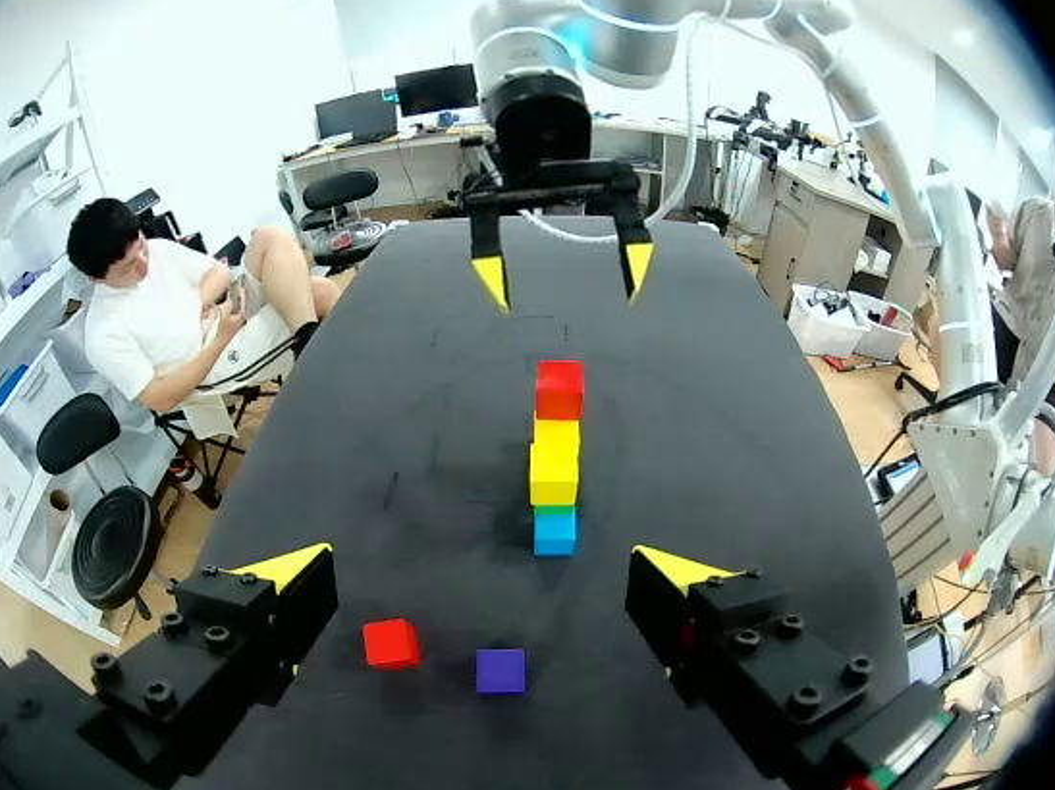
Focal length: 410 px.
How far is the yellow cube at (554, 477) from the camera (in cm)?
27.1
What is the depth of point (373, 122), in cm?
245.3
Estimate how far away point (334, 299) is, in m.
1.117
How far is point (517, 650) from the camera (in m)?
0.225
